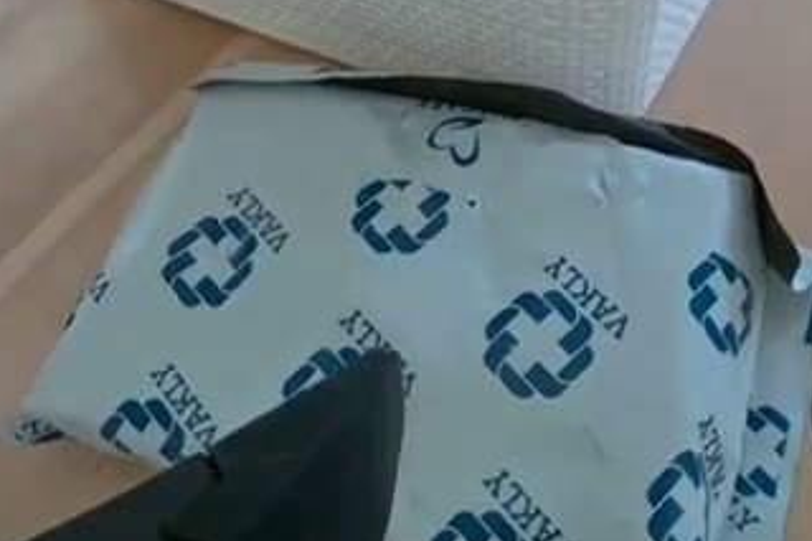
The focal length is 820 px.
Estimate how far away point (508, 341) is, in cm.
18.4
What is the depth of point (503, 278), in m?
0.191
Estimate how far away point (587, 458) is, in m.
0.172
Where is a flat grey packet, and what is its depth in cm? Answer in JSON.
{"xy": [450, 379], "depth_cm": 18.2}
